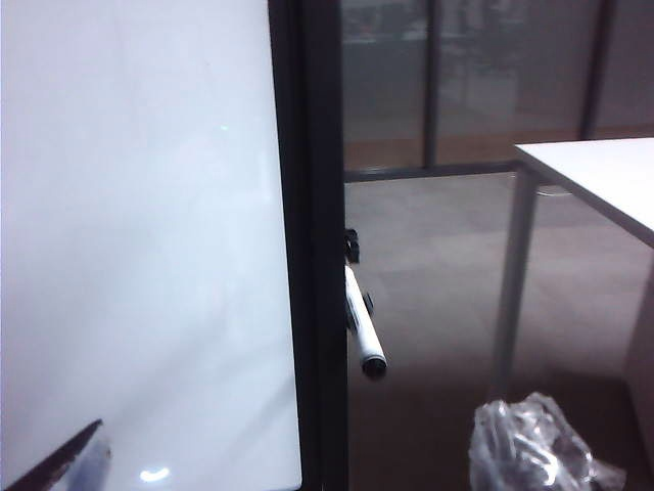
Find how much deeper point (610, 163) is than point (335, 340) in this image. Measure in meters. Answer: 0.61m.
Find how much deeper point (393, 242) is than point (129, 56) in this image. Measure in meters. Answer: 2.04m.
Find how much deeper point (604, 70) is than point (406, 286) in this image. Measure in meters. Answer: 0.85m.
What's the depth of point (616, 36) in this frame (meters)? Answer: 2.70m.
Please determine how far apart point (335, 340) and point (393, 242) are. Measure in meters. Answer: 1.98m.
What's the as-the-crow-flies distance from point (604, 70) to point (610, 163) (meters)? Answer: 2.30m.
